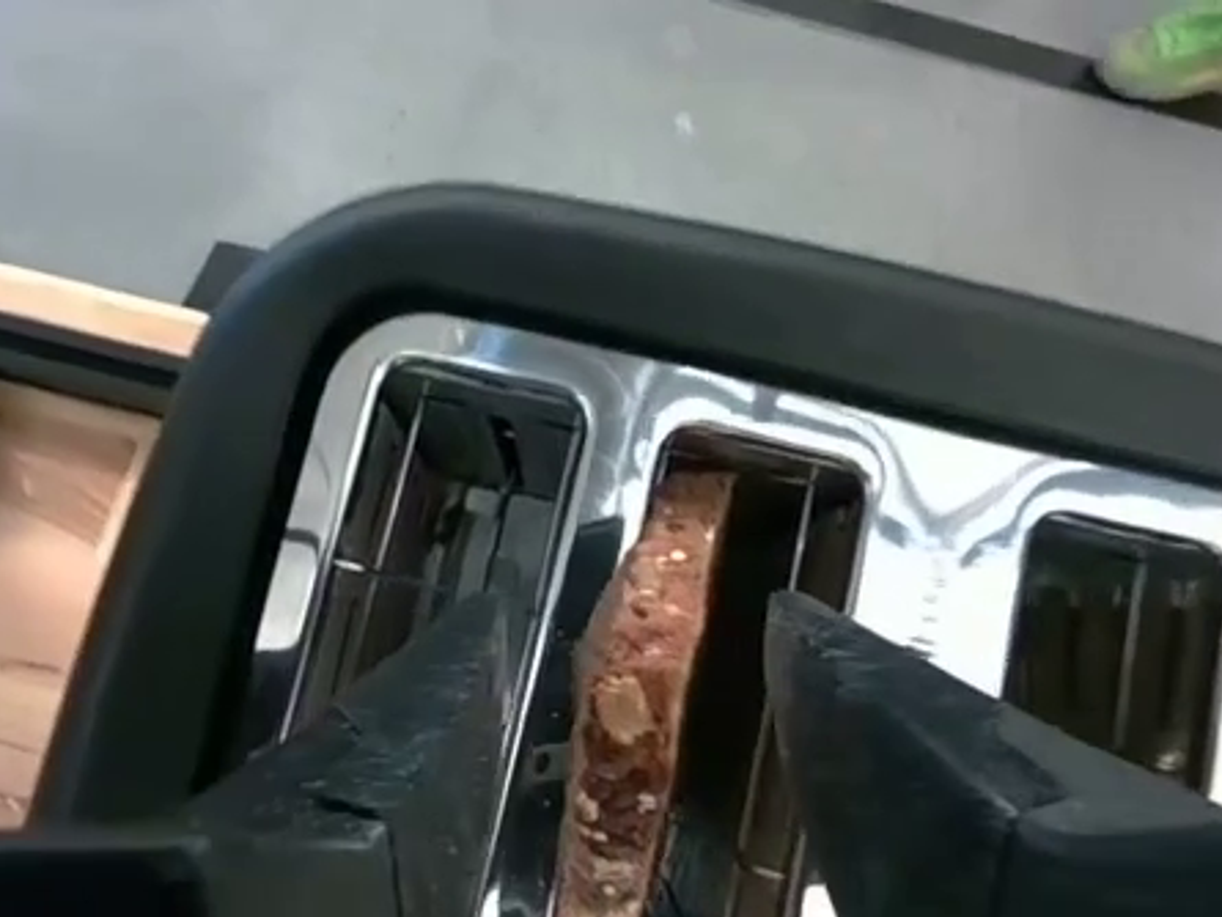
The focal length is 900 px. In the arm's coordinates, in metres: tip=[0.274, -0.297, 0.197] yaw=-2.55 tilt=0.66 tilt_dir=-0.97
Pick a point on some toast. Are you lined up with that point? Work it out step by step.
Toast: at (630, 720)
Going straight down, the gripper lands at: (645, 661)
Gap right in the picture ≈ -0.002 m
Gap up in the picture ≈ -0.008 m
Picture right, in the arm's axes = (cos(yaw), sin(yaw)) = (cos(-2.55), sin(-2.55)) = (-0.830, -0.558)
Picture up, in the arm's axes = (-sin(yaw), cos(yaw)) = (0.558, -0.830)
Move = gap right × picture right + gap up × picture up = -0.002 × (-0.830, -0.558) + (-0.008) × (0.558, -0.830) = (-0.003, 0.008) m
Target = tip + move = (0.274, -0.297) + (-0.003, 0.008) = (0.271, -0.289) m
Distance to move = √((-0.003)² + 0.008²) = 0.009 m
Lined up (within 0.02 m)? 0.009 < 0.02, so yes
